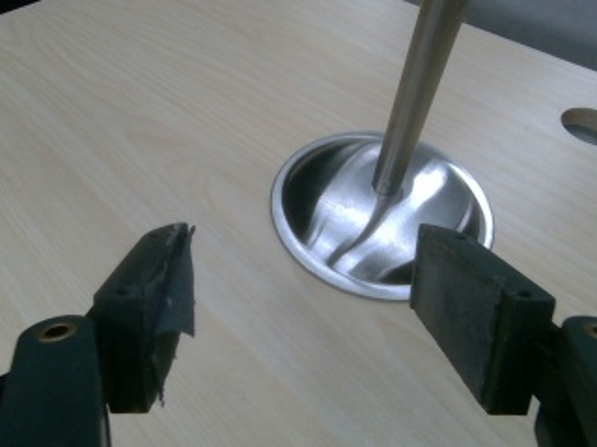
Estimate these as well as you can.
Is pixel <517, 23> less than 170 cm out from the lens? (Y/N) -> N
What is the distance between the camera and pixel <551, 399>? -> approx. 7 cm
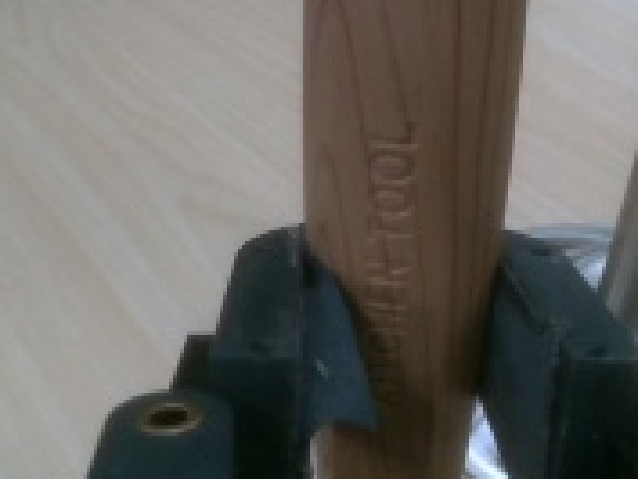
Is pixel <167, 124> less than 90 cm out from the lens? (Y/N) -> Y
What is the distance between the camera and pixel <117, 41>? -> approx. 49 cm
